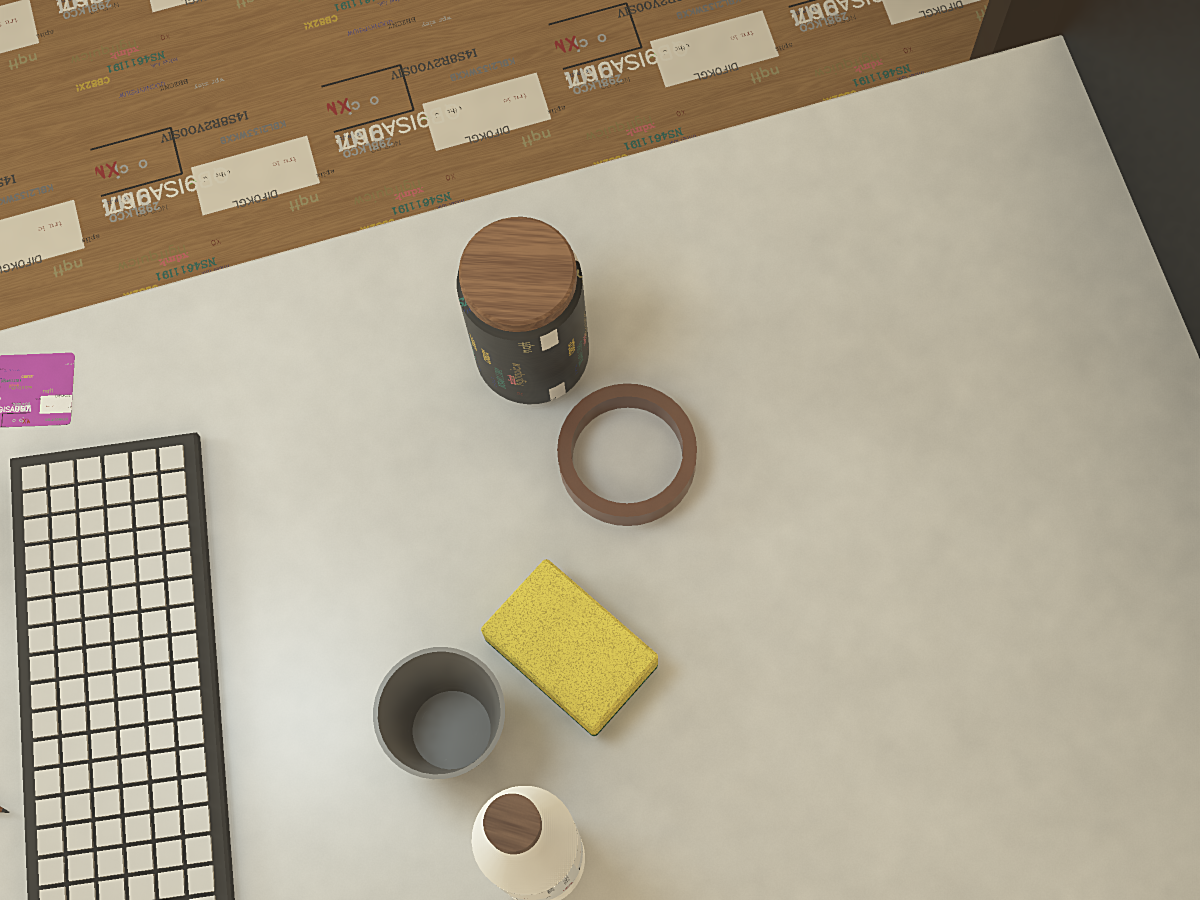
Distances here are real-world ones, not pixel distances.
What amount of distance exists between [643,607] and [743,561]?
7.5 centimetres

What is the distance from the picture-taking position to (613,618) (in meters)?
1.16

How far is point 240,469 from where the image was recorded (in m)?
1.23

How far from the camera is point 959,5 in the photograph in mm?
2358

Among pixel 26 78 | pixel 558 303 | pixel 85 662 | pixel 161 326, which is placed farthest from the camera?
pixel 26 78

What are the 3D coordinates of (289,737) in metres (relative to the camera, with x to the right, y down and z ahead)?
(-0.205, 0.190, 1.173)

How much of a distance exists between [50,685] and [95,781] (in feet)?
0.24

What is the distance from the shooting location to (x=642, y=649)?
115.2cm

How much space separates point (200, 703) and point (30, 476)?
0.664 feet

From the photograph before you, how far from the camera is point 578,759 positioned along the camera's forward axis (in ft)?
3.82

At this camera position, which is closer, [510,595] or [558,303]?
[558,303]

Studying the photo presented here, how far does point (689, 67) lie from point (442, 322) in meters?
1.18

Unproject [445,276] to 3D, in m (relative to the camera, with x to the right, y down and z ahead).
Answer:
(-0.111, -0.124, 1.269)

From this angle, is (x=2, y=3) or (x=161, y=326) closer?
(x=161, y=326)

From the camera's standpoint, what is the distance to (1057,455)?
47.90 inches

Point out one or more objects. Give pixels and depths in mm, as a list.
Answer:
- jar [524,309]: 1099 mm
- sponge [570,647]: 1153 mm

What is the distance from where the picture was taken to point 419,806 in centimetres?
115.7

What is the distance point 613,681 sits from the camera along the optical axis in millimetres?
1146
